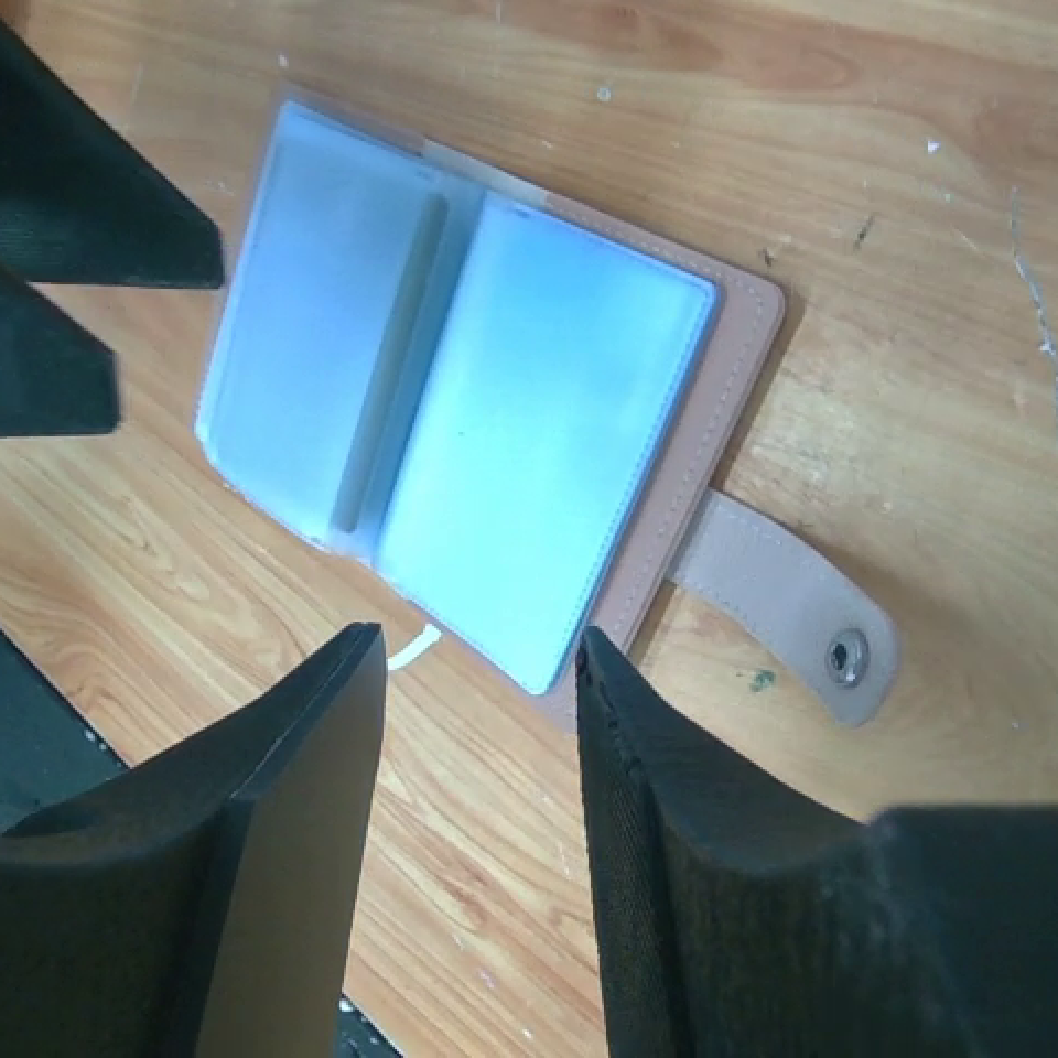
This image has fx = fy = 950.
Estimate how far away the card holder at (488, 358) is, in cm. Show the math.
True span ≈ 9.9 cm
Edge pixels: (479, 650), (650, 237)
Span in the image = √((650 - 479)² + (650 - 237)²) = 447 px
Depth = focal length · true span / span in the image = 950 · 9.9 / 447 = 21.0 cm
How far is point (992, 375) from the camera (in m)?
0.161
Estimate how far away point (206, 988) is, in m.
0.064
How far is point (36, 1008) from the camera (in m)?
0.048
